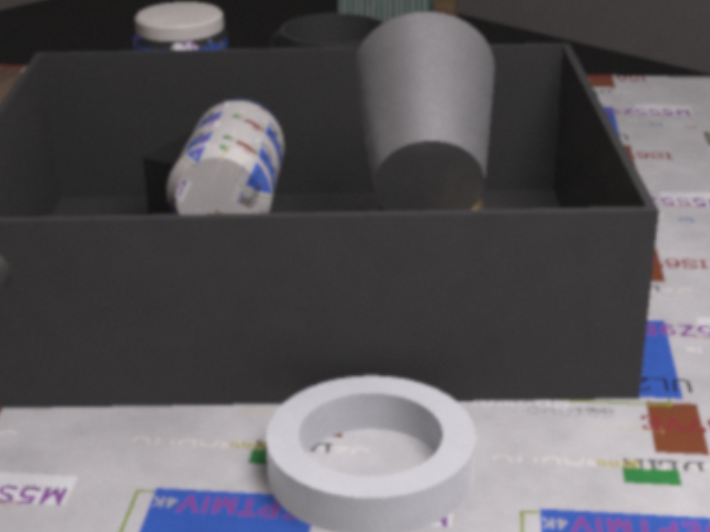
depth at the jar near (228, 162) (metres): 0.72
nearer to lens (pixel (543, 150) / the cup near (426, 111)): cup near (426, 111)
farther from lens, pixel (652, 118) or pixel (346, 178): pixel (652, 118)
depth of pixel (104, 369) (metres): 0.72
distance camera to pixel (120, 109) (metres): 0.95
